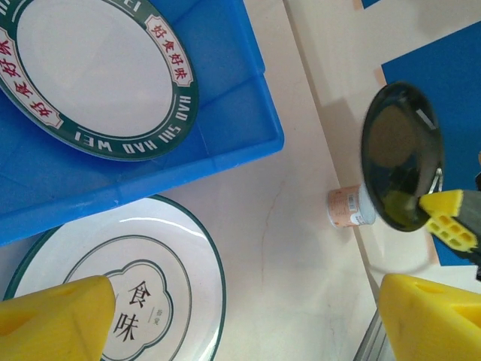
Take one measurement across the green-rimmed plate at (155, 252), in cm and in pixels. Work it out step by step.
True size: about 17.4 cm
Edge pixels: (12, 280), (223, 278)
Apparent size = sqrt((223 - 12)^2 + (280 - 278)^2) = 211 px
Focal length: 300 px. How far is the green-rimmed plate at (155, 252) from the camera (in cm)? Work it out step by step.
Depth = focal length * true size / apparent size = 300 * 17.4 / 211 = 24.7 cm
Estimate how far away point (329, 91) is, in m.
0.634
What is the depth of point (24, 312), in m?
0.071
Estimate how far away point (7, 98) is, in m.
0.203
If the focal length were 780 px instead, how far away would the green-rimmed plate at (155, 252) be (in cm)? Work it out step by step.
Depth = focal length * true size / apparent size = 780 * 17.4 / 211 = 64.3 cm
